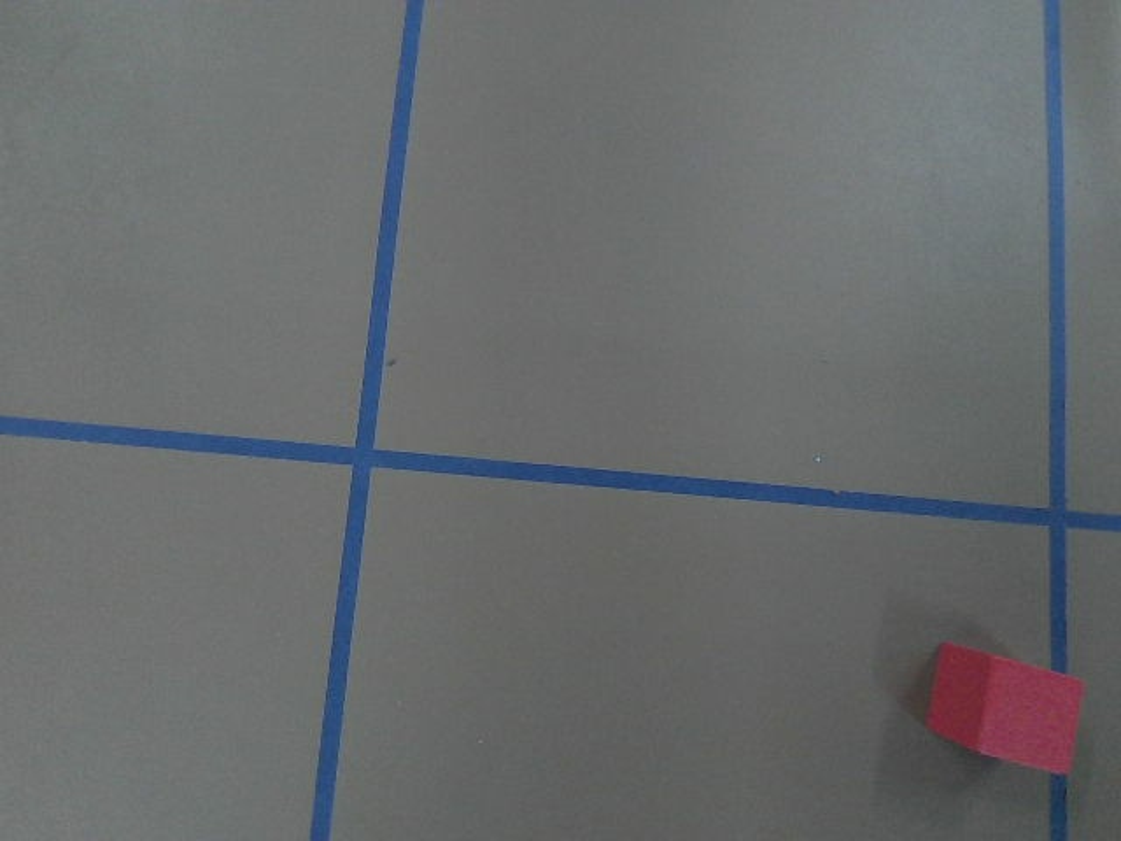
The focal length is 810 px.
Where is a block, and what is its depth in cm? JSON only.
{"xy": [1004, 703], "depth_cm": 40.9}
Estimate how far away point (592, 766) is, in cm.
43.8
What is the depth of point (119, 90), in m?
0.468
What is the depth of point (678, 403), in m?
0.467
